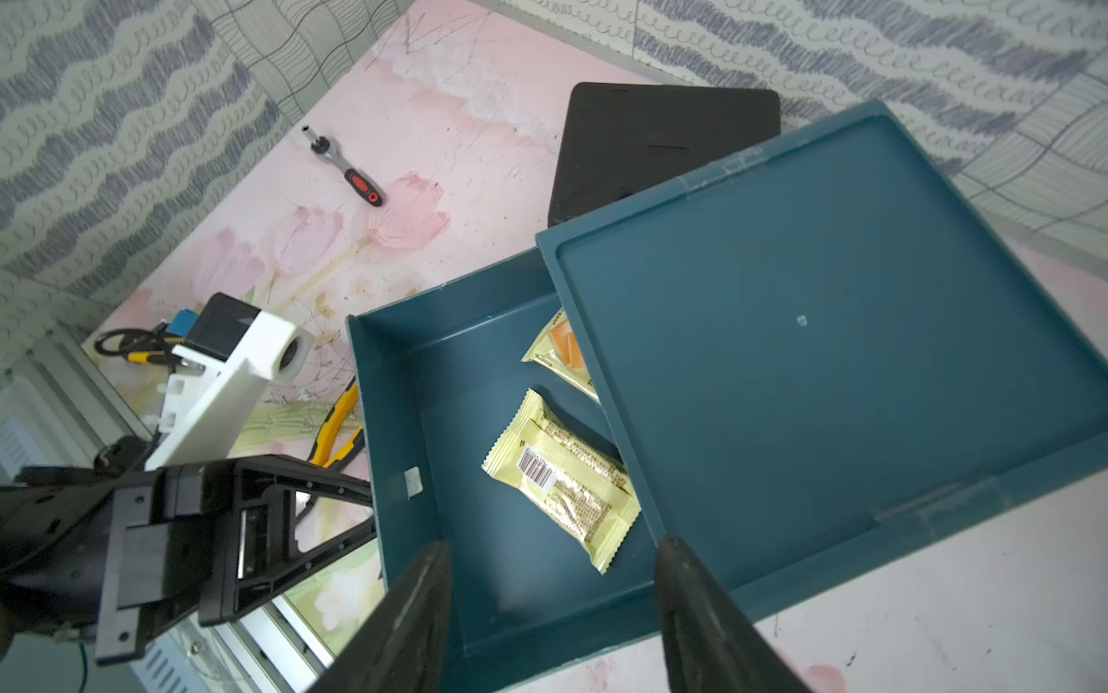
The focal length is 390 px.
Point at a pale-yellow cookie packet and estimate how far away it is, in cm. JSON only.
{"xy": [571, 480], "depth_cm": 23.6}
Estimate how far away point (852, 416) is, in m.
0.166
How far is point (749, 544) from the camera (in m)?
0.157
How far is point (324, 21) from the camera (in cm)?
57.2
